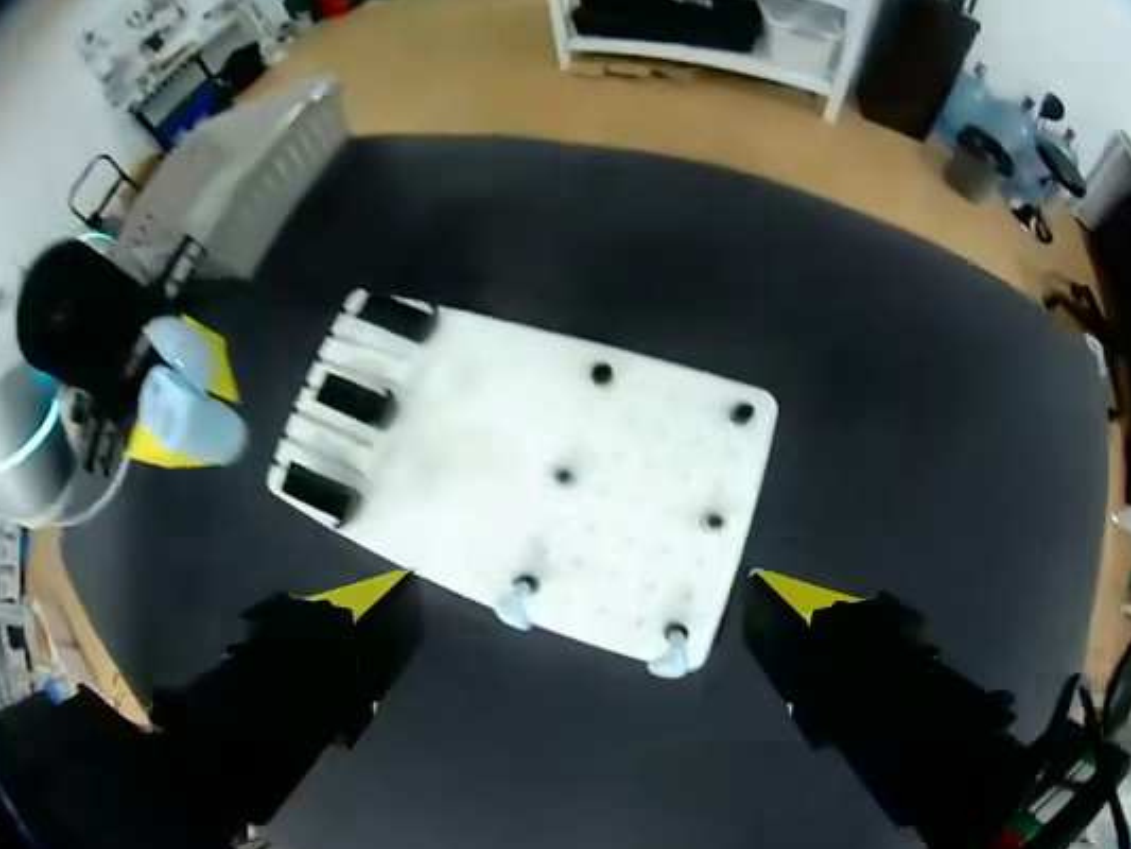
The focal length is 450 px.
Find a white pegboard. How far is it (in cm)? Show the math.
Position in the image: (612, 489)
Endpoints: (479, 601), (559, 336)
Apparent size = sqrt((559 - 479)**2 + (601 - 336)**2) = 277 px
Actual size ~ 15.8 cm
Depth = focal length * actual size / apparent size = 450 * 15.8 / 277 = 25.7 cm
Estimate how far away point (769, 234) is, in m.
0.28
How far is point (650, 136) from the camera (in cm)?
131.4
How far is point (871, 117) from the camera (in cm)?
130.8
